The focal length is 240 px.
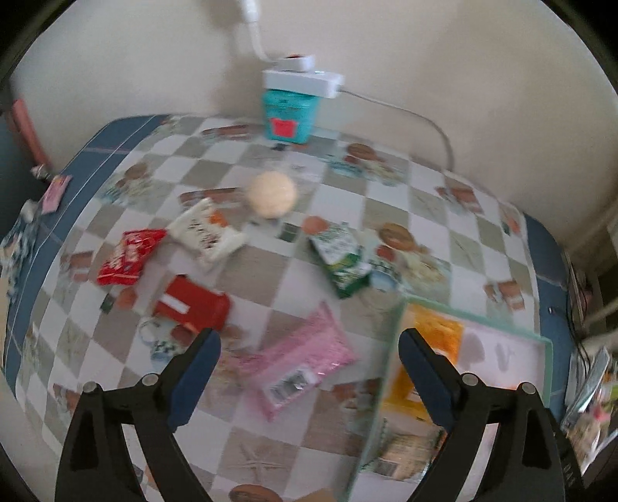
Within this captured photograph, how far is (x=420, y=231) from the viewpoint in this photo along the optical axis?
29.4 centimetres

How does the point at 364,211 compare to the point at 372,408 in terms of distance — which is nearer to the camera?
the point at 372,408

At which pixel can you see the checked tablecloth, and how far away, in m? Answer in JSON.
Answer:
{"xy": [270, 277], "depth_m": 0.246}

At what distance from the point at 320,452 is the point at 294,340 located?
4.58 inches

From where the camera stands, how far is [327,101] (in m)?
0.338

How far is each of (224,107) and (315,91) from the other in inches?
8.71

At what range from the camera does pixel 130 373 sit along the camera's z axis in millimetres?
179

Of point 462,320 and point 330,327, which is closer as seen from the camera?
point 330,327

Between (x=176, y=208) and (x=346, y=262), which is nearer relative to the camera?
(x=346, y=262)

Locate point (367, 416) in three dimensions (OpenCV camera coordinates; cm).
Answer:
(5.6, 14.4, 18.8)

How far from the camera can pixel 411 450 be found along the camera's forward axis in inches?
5.99

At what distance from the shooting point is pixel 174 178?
304 mm

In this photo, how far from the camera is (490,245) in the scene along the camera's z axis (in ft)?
0.983

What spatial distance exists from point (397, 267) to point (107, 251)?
380mm

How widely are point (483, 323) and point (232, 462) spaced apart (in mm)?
306

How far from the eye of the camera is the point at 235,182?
30.6 cm

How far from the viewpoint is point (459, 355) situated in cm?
21.7

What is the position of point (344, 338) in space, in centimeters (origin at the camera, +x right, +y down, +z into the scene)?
(3.2, 6.5, 20.3)

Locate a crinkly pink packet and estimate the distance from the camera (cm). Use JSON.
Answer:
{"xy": [299, 364], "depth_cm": 17.7}
